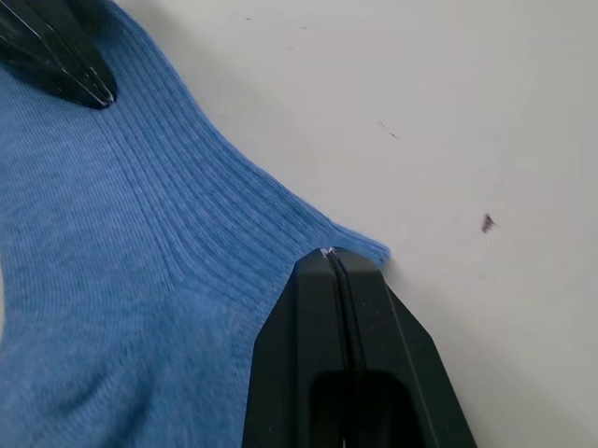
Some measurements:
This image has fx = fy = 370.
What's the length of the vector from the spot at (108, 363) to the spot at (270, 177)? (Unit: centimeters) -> Around 6.6 cm.
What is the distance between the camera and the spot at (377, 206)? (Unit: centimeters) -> Around 11.0 cm.
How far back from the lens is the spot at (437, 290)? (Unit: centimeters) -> Around 9.8 cm.
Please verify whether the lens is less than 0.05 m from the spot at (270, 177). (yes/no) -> No.
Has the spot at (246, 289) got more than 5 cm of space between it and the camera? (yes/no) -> Yes.
